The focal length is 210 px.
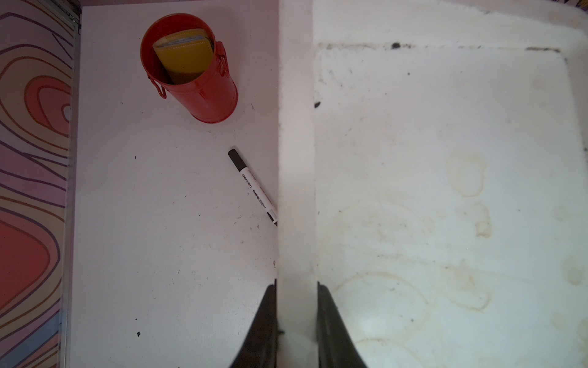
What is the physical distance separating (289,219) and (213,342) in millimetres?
347

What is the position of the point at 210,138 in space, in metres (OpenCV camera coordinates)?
(-0.143, -0.069, 0.354)

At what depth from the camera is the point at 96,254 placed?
0.331m

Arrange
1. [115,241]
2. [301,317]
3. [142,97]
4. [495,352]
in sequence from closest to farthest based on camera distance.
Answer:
1. [301,317]
2. [495,352]
3. [115,241]
4. [142,97]

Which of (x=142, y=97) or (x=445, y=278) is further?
(x=142, y=97)

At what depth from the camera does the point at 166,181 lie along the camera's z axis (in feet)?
1.131

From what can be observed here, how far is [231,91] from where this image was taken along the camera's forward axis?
33.2cm

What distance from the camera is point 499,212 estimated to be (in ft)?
0.371

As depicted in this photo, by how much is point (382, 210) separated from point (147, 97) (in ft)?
1.386

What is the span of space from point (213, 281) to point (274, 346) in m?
0.307

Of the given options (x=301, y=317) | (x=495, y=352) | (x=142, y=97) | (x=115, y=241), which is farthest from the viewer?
(x=142, y=97)

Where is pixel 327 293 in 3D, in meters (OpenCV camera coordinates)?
(0.013, 0.040, 0.079)

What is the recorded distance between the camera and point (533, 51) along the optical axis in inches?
4.66

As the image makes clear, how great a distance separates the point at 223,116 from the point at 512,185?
35.2cm

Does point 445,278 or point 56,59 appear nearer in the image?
point 445,278

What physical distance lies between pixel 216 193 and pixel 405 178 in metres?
0.299

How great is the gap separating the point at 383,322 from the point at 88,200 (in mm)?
454

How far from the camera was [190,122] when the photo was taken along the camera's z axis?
1.171 feet

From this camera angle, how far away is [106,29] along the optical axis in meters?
0.377

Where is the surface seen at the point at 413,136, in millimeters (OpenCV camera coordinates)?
(68, -23, 116)

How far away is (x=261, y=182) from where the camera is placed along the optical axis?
347 mm

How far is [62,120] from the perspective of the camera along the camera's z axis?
38.3cm

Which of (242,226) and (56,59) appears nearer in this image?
(242,226)
